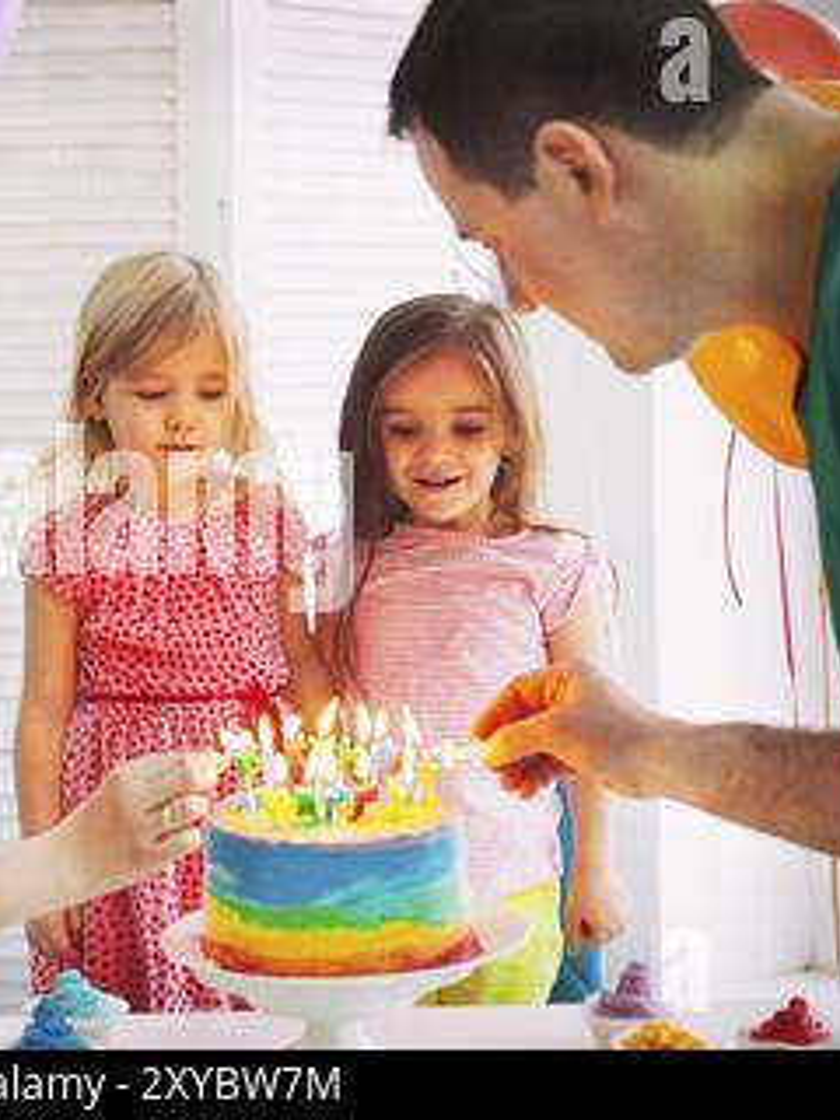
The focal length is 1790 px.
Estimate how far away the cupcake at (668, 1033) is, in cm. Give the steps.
Endpoints: (614, 1043), (709, 1043)
Real size: about 8.2 cm
Apparent size = 709 - 614 = 95 px
Depth = focal length * real size / apparent size = 1790 * 8.2 / 95 = 154.5 cm
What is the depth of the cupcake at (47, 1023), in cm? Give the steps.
Endpoints: (14, 1043), (89, 1045)
Real size: about 6.5 cm
Apparent size = sqrt((89 - 14)^2 + (1045 - 1043)^2) = 75 px
Depth = focal length * real size / apparent size = 1790 * 6.5 / 75 = 155.1 cm
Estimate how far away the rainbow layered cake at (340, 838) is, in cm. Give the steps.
Endpoints: (204, 842), (461, 842)
Real size: about 20.5 cm
Apparent size = 461 - 204 = 257 px
Depth = focal length * real size / apparent size = 1790 * 20.5 / 257 = 142.8 cm
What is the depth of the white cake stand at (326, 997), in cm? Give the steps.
Endpoints: (162, 947), (518, 949)
Real size: about 28.3 cm
Apparent size = sqrt((518 - 162)^2 + (949 - 947)^2) = 356 px
Depth = focal length * real size / apparent size = 1790 * 28.3 / 356 = 142.3 cm
